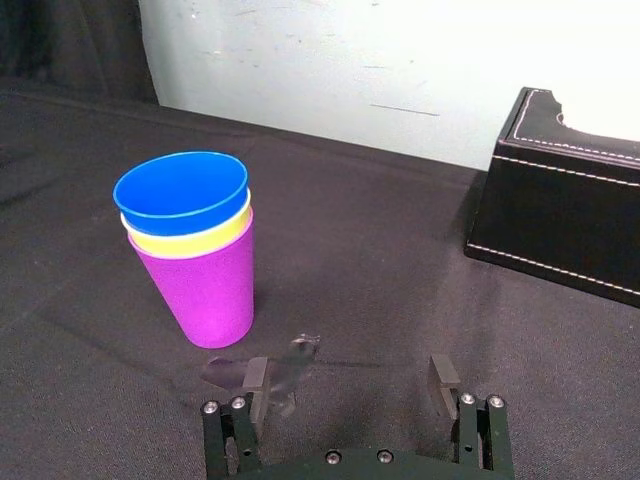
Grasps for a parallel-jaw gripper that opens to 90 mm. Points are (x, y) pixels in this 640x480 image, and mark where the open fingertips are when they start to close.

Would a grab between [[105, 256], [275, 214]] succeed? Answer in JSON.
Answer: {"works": true}

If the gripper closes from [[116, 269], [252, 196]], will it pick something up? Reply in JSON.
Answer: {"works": true}

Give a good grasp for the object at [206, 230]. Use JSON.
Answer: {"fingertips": [[108, 249], [272, 212]]}

